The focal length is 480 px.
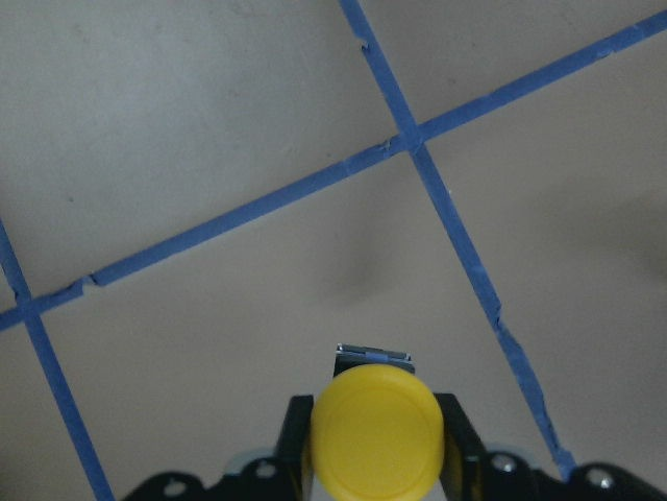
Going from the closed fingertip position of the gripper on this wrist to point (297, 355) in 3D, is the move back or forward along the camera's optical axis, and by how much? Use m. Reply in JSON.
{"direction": "forward", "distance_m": 0.109}

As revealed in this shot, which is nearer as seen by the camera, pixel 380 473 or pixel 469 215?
pixel 380 473

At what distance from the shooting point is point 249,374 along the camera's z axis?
10.64 inches

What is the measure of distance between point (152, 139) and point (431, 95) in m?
0.161

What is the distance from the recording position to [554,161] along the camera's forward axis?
10.37 inches

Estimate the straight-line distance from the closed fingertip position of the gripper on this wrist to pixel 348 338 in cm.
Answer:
10.7

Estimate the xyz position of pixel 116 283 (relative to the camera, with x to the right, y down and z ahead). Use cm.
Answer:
(-12.6, 1.9, 27.8)

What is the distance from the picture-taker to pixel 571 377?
25.8 cm

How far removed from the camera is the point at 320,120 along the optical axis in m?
0.273

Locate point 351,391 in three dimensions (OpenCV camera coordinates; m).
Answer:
(0.005, 0.041, 0.141)

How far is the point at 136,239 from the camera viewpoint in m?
0.278

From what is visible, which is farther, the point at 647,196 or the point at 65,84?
the point at 65,84

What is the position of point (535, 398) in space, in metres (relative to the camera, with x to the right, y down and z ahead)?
(0.107, 0.079, 0.259)

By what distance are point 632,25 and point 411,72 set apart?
0.123m

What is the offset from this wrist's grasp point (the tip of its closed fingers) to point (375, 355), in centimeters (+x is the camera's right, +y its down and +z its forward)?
(0.5, -1.4, 4.1)

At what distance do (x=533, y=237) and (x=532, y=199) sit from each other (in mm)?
20

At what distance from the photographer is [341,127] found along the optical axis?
0.272 metres

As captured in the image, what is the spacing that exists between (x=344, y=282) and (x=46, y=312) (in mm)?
173

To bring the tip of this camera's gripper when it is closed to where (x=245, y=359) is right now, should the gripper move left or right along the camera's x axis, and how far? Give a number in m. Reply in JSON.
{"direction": "left", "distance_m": 0.062}

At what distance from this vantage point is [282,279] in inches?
10.67

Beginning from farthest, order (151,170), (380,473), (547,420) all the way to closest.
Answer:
(151,170), (547,420), (380,473)

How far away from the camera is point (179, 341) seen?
10.77 inches

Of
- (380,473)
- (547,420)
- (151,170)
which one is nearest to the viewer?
(380,473)

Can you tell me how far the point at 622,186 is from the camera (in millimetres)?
260

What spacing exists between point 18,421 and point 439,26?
329mm

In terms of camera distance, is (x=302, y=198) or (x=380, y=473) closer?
(x=380, y=473)

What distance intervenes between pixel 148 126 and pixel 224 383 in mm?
153
